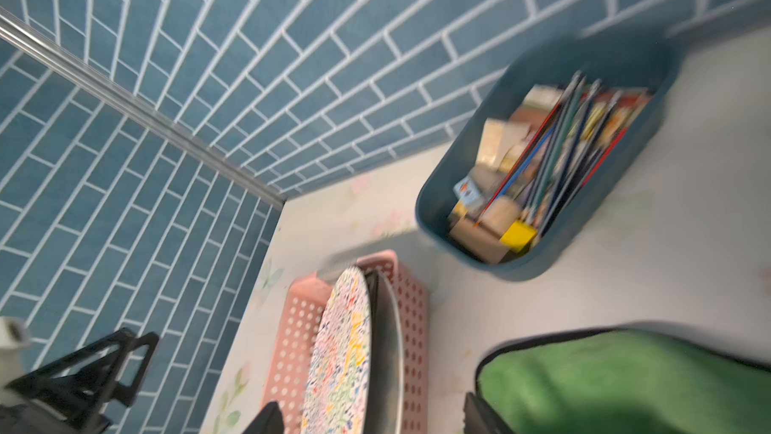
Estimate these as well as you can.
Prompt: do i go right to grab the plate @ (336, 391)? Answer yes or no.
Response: no

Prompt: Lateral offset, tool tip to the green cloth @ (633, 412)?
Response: 18 cm right

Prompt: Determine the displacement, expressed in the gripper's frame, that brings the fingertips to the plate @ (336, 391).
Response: 4 cm left, 18 cm down, 15 cm forward

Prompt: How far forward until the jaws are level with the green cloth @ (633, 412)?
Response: 7 cm

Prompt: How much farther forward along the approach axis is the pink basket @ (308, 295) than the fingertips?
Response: 32 cm

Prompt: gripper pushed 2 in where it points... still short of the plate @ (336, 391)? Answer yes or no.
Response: yes

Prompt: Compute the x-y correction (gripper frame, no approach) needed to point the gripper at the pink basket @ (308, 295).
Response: 10 cm left, 19 cm down

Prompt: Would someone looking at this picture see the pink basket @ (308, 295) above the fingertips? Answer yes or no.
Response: yes

